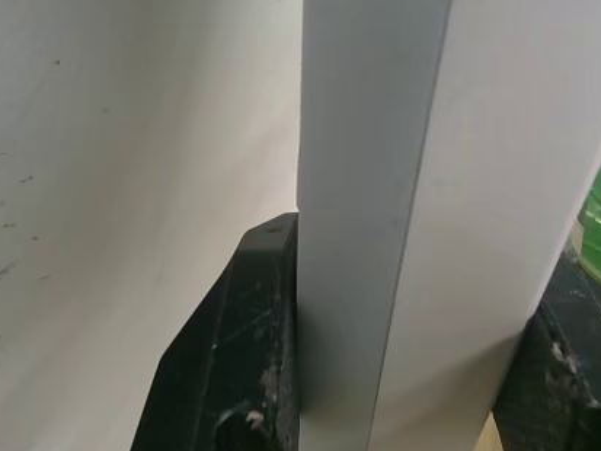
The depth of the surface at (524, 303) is 0.062 m.
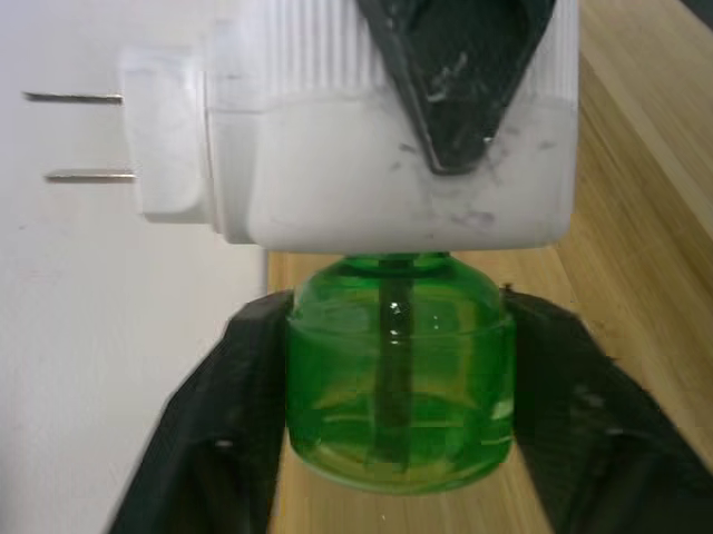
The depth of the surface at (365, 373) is 0.071 m.
